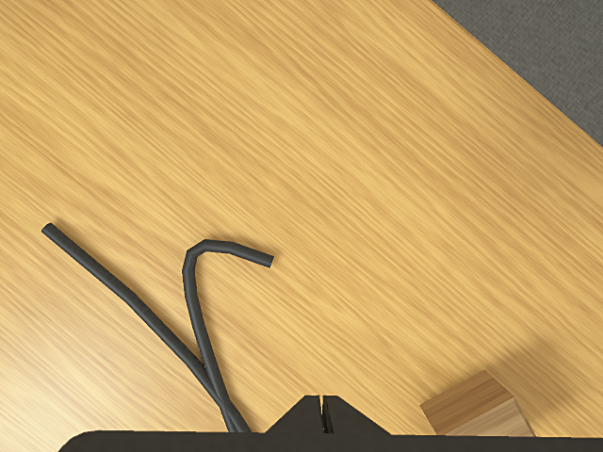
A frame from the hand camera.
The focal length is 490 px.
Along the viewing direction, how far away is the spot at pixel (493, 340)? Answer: 0.219 metres
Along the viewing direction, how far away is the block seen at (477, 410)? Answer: 0.192 metres
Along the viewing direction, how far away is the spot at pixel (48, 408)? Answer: 0.220 metres
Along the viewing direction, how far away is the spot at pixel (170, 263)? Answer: 0.217 metres
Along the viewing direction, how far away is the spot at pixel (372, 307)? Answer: 0.218 metres
